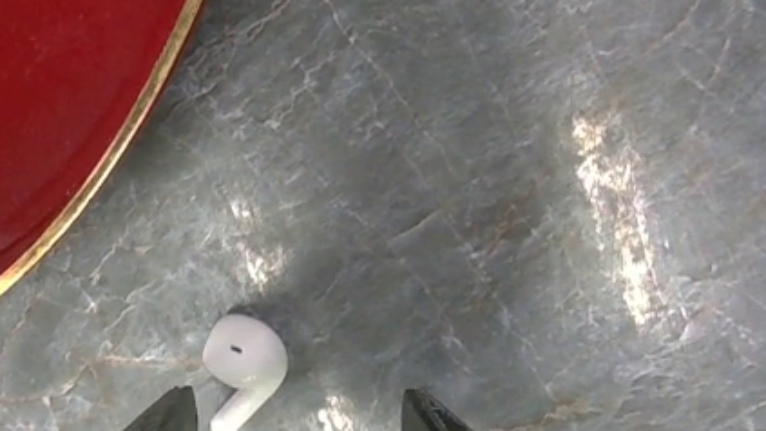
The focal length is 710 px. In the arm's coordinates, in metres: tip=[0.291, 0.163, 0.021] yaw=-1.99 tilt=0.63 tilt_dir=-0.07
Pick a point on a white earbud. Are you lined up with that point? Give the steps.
White earbud: pixel (243, 364)
Spot straight below the gripper: (310, 387)
Gap right in the picture ≈ -0.014 m
Gap up in the picture ≈ 0.007 m
Picture right, in the arm's axes = (cos(yaw), sin(yaw)) = (cos(-1.99), sin(-1.99)) = (-0.407, -0.913)
Picture up, in the arm's axes = (-sin(yaw), cos(yaw)) = (0.913, -0.407)
Move = gap right × picture right + gap up × picture up = -0.014 × (-0.407, -0.913) + 0.007 × (0.913, -0.407) = (0.012, 0.010) m
New position = tip + move = (0.291, 0.163) + (0.012, 0.010) = (0.303, 0.173) m
Distance to move = √(0.012² + 0.010²) = 0.016 m
Lined up (within 0.02 m)? 0.016 < 0.02, so yes
